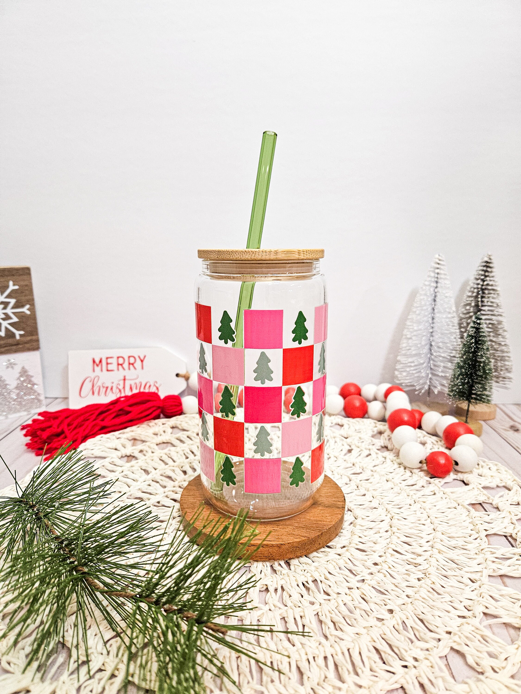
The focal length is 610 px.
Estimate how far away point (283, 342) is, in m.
0.333
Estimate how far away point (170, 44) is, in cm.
52.8
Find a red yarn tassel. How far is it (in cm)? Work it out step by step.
Location: (96, 420)
Edges: (25, 436), (179, 400)
Span in pixels = √((179 - 25)² + (436 - 400)²) = 158 px
Real span ≈ 12.9 cm
Depth = focal length · real span / span in pixels = 610 · 12.9 / 158 = 49.8 cm
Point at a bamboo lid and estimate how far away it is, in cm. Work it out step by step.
Location: (260, 254)
Edges: (197, 254), (322, 254)
Span in pixels = 322 - 197 = 125 px
Real span ≈ 6.6 cm
Depth = focal length · real span / span in pixels = 610 · 6.6 / 125 = 32.2 cm
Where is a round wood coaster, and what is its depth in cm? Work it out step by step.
Location: (284, 530)
Edges: (181, 512), (341, 527)
Span in pixels = √((341 - 181)² + (527 - 512)²) = 161 px
Real span ≈ 9.0 cm
Depth = focal length · real span / span in pixels = 610 · 9.0 / 161 = 34.1 cm
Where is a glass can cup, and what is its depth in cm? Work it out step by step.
Location: (262, 379)
Edges: (260, 250), (262, 519)
Span in pixels = √((262 - 260)² + (519 - 250)²) = 269 px
Real span ≈ 15.2 cm
Depth = focal length · real span / span in pixels = 610 · 15.2 / 269 = 34.5 cm
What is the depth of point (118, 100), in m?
0.538
